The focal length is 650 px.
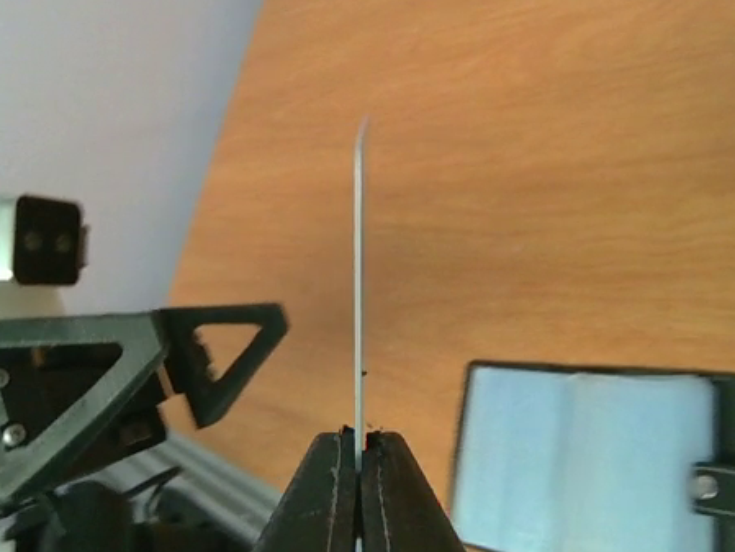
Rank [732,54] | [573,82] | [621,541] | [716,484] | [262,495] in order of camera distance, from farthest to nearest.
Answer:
[262,495]
[573,82]
[732,54]
[621,541]
[716,484]

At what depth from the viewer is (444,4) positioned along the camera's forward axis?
20.51 inches

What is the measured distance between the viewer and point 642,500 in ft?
0.974

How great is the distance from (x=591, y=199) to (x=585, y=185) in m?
0.011

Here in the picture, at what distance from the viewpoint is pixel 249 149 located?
689 mm

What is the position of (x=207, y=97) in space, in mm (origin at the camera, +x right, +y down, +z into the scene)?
(-209, -233, 823)

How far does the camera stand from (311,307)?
0.531m

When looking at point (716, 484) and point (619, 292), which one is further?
point (619, 292)

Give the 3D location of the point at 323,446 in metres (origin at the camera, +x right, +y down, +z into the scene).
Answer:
(-0.006, 0.023, 0.088)

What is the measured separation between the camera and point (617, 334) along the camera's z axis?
13.37 inches

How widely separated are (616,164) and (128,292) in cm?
60.0

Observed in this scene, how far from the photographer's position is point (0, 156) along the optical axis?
67.0 centimetres

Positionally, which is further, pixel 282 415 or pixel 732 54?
pixel 282 415

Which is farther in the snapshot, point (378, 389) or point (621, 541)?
point (378, 389)

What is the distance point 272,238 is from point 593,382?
0.353 m

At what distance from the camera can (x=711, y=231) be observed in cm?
32.0

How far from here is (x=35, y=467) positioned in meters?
0.220

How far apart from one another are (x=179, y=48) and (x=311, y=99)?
27.2cm

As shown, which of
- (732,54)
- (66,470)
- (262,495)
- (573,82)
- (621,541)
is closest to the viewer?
(66,470)

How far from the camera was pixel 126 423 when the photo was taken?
0.299 m

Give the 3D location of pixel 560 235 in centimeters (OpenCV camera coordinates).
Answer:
(11.4, -2.5, 38.1)

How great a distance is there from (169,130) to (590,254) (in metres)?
0.594

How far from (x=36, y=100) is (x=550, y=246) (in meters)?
0.590
